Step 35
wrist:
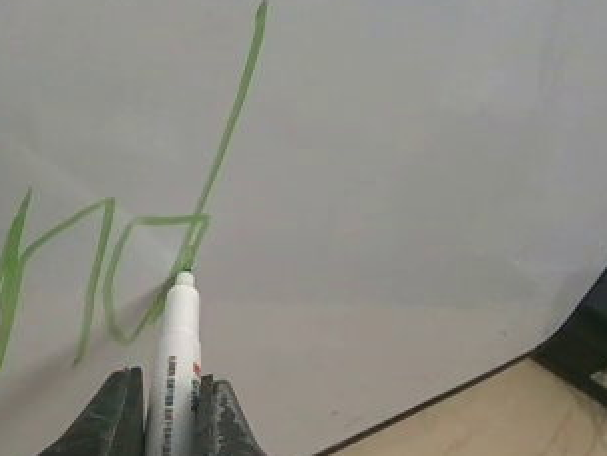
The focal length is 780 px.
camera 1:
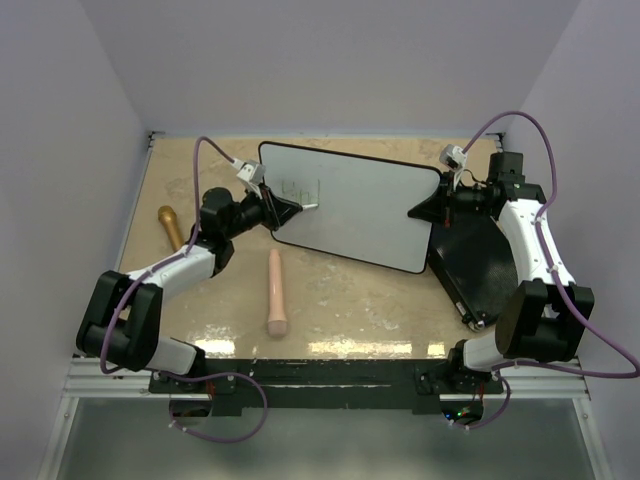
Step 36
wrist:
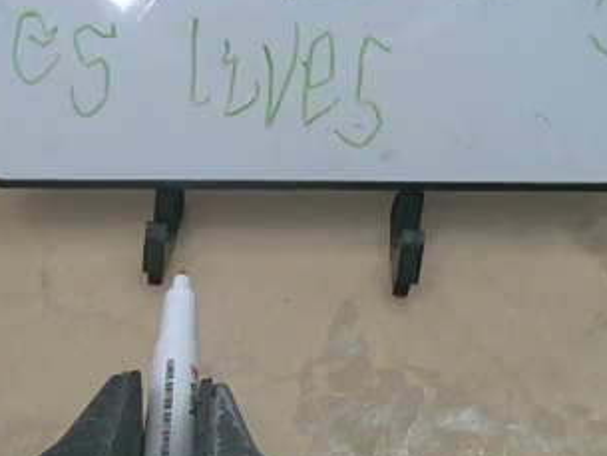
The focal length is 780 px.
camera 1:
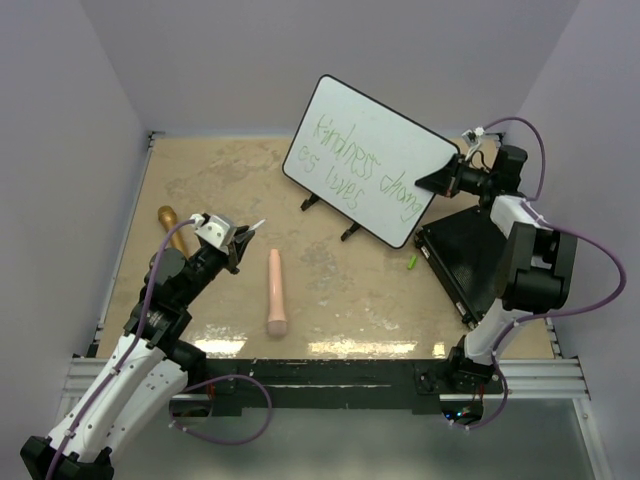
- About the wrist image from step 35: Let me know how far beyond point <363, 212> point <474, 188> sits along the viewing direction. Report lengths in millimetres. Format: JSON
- {"result_mm": 37}
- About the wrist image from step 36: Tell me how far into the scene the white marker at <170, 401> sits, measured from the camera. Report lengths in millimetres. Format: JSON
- {"result_mm": 121}
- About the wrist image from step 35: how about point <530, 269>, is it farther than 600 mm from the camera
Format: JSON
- {"result": false}
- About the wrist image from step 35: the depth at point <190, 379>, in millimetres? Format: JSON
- {"result_mm": 128}
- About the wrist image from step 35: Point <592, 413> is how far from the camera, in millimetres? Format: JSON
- {"result_mm": 555}
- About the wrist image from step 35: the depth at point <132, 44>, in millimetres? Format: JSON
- {"result_mm": 130}
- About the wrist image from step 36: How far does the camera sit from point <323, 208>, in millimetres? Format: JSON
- {"result_mm": 520}
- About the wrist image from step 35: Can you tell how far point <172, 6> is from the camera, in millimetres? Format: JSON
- {"result_mm": 130}
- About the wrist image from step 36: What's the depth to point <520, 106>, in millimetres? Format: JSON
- {"result_mm": 463}
